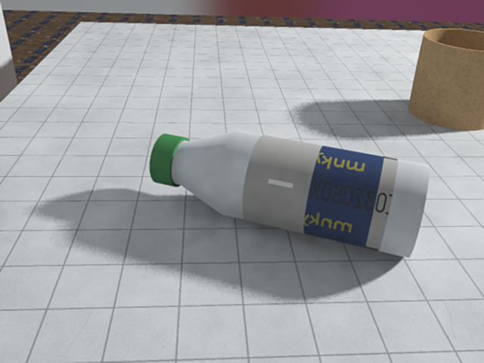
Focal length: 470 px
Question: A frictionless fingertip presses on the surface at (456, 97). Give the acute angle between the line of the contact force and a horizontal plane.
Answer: around 2 deg

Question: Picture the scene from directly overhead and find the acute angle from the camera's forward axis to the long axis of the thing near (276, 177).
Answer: around 73 deg

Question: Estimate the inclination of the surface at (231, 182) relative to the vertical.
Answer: around 20 deg

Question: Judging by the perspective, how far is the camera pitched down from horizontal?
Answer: around 31 deg

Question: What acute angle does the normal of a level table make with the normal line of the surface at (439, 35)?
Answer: around 90 deg

